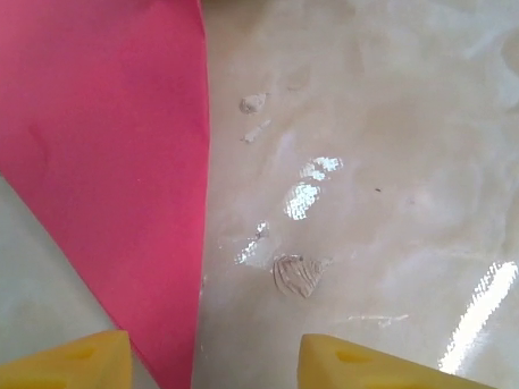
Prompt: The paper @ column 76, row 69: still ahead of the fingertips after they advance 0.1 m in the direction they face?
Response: no

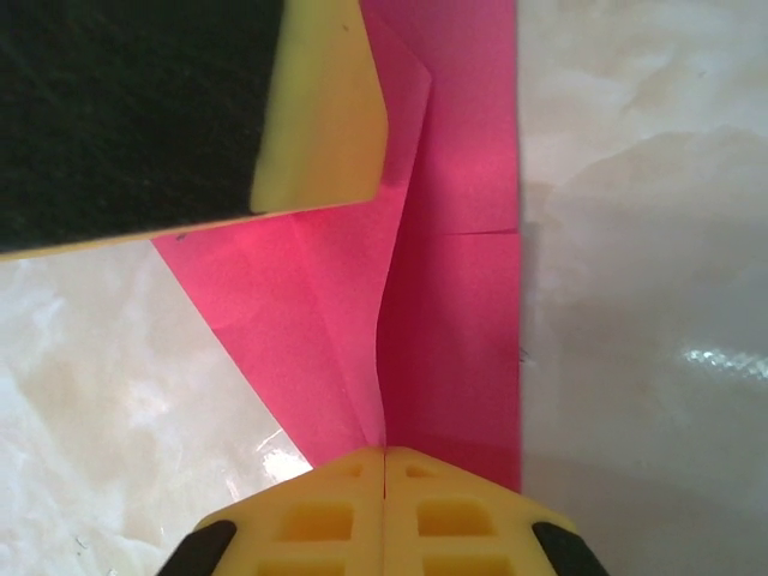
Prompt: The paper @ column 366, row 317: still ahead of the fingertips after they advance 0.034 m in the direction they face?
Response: no

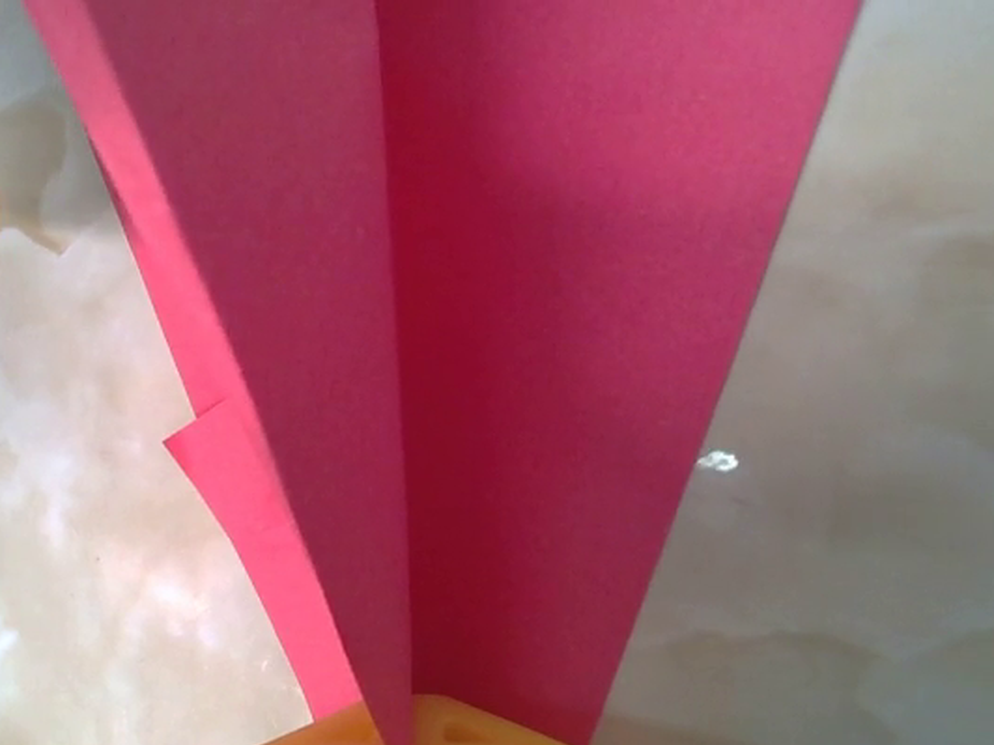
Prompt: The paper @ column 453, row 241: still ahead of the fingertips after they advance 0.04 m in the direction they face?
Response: no

